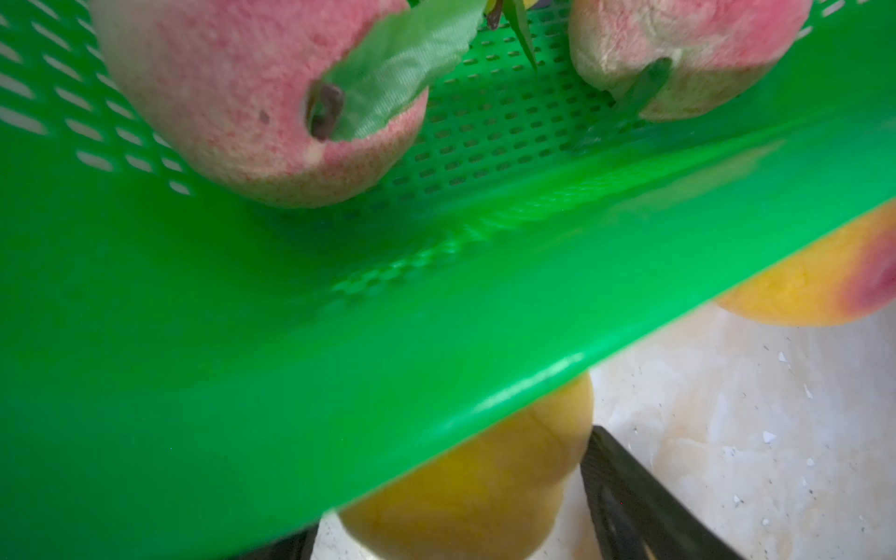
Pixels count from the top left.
Q: To point the jaws dead-on at the peach at [216, 66], how much should they move horizontally and vertically in the gripper's frame, in inches?
A: 1.7 to the left, then 3.7 up
